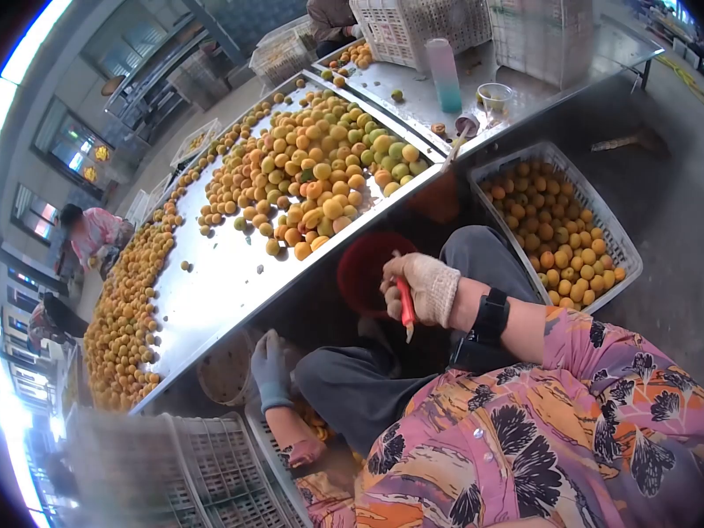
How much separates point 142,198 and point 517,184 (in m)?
2.907

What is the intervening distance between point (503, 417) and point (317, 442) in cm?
27.9

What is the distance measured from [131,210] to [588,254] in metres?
3.505

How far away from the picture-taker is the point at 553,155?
0.620 metres

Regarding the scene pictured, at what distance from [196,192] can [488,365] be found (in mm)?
1310

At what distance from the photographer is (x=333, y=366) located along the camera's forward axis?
46.4 centimetres

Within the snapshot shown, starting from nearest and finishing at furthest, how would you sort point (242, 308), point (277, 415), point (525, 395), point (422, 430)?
point (525, 395) → point (422, 430) → point (277, 415) → point (242, 308)

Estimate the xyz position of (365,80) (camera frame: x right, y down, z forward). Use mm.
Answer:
(43, -723, 885)

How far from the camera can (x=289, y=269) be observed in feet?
2.175

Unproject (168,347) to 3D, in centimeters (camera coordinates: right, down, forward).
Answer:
(-68.1, 29.9, 79.6)

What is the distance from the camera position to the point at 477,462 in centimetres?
17.7

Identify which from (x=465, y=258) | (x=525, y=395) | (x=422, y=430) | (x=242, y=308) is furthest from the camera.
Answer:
(x=242, y=308)

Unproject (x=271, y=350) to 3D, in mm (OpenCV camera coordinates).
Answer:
(-133, 141, 417)

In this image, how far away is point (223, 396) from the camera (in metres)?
0.772

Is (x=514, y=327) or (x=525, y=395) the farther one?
(x=514, y=327)

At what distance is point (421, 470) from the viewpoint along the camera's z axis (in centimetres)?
20.5

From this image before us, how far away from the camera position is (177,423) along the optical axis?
1.602 ft

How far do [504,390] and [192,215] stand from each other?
1.193m

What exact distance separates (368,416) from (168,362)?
0.786 m

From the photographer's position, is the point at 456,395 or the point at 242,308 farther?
the point at 242,308

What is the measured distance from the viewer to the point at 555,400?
15.9 cm

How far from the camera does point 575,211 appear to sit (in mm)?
593

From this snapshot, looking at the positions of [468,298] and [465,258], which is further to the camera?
[465,258]
